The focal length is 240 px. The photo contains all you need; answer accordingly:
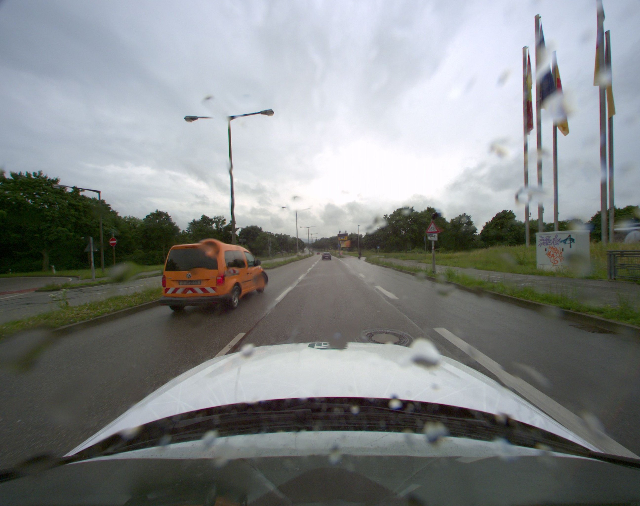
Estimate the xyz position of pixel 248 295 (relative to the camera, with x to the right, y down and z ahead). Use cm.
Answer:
(-241, 138, 761)

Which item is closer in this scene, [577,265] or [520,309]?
[520,309]

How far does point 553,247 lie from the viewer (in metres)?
12.1

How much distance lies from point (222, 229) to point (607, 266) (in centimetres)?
6575

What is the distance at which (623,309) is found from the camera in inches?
185

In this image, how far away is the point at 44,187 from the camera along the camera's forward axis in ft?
107

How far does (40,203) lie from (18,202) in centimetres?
201

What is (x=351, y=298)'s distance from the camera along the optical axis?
296 inches

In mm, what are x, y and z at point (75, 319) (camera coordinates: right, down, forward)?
(-5223, 1409, 5023)

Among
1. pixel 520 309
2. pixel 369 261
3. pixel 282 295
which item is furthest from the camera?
pixel 369 261

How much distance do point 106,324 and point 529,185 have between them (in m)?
31.0

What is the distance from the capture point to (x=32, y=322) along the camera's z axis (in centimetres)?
466

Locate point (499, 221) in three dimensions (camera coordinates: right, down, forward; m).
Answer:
(48.57, -8.08, 66.34)

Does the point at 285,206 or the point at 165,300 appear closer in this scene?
the point at 165,300

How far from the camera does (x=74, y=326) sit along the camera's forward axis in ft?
15.8

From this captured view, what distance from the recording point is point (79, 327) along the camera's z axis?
4.89 m

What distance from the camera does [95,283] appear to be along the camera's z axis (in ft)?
48.4

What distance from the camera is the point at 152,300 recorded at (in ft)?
16.0

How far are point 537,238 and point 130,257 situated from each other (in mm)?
64093

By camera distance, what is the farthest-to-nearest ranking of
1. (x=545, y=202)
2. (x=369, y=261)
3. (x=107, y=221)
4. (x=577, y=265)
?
1. (x=107, y=221)
2. (x=369, y=261)
3. (x=545, y=202)
4. (x=577, y=265)

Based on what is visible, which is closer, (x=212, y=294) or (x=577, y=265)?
(x=212, y=294)

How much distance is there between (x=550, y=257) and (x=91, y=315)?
60.0 feet

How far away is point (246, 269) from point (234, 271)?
3.35ft
